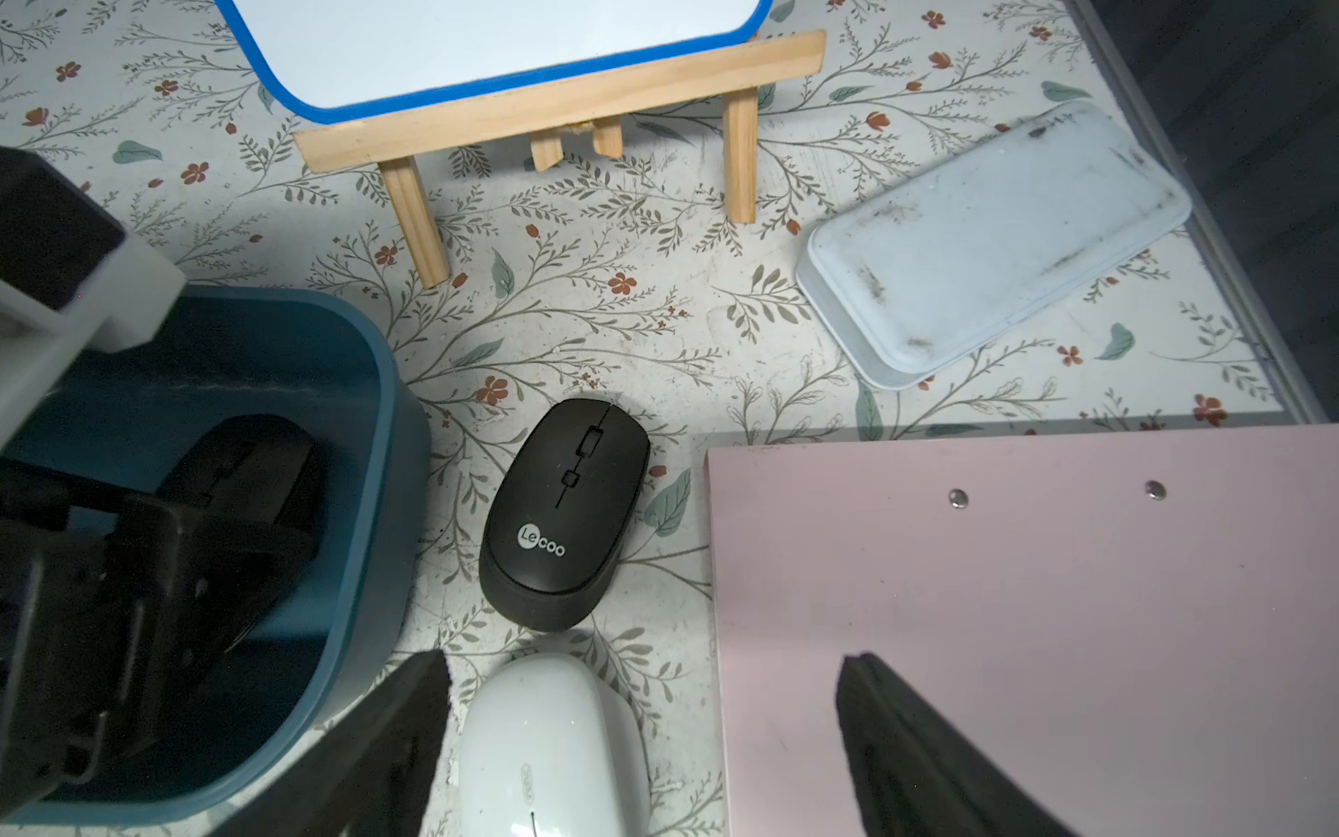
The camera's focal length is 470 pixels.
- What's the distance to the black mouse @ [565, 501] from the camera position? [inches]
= 7.8
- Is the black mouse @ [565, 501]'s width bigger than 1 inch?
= yes
